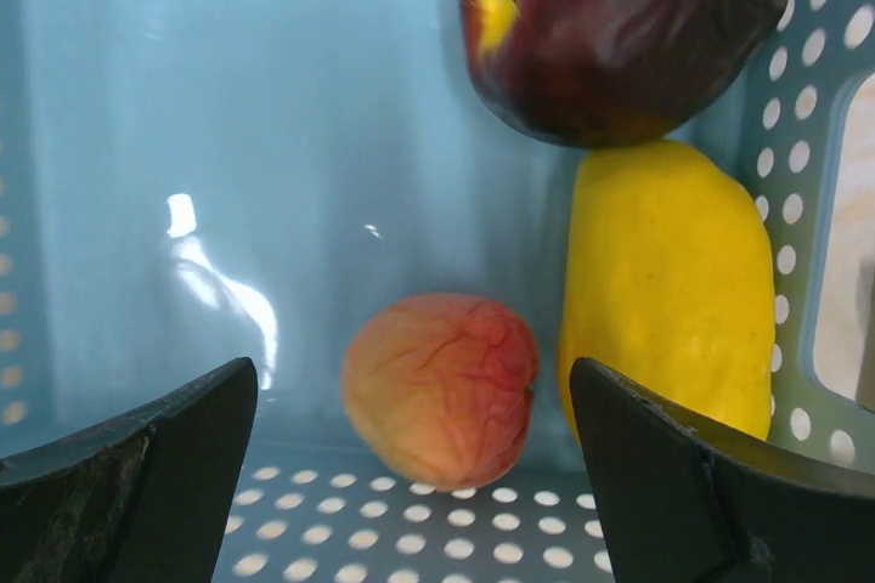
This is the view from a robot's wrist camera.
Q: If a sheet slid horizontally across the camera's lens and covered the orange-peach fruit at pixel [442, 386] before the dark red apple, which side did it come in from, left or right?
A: left
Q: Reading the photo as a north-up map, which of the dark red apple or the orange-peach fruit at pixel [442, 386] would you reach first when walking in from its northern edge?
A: the dark red apple
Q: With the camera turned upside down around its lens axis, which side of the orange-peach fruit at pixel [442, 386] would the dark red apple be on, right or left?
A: left
